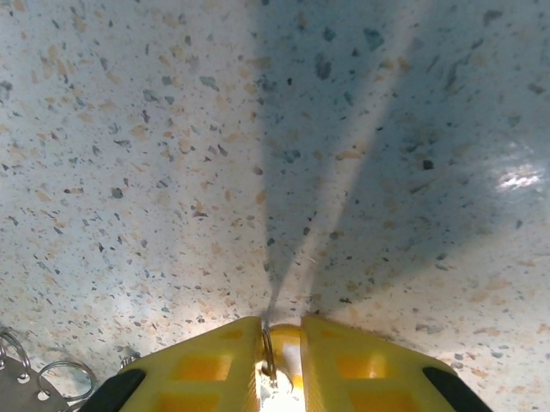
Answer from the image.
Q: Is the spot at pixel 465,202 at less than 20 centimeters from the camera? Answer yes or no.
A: Yes.
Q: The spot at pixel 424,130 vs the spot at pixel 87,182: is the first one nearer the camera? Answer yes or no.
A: Yes.
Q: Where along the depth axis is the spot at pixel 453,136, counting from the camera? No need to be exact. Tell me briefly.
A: Maybe 6 centimeters.
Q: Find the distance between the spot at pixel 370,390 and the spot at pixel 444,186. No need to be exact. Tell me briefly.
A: Roughly 4 centimeters in a straight line.
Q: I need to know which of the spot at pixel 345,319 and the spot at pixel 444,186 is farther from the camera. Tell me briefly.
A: It's the spot at pixel 345,319.
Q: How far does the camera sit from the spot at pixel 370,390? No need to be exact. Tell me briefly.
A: It's 6 centimeters away.
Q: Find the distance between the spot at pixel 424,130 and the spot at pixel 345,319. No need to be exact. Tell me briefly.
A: About 5 centimeters apart.
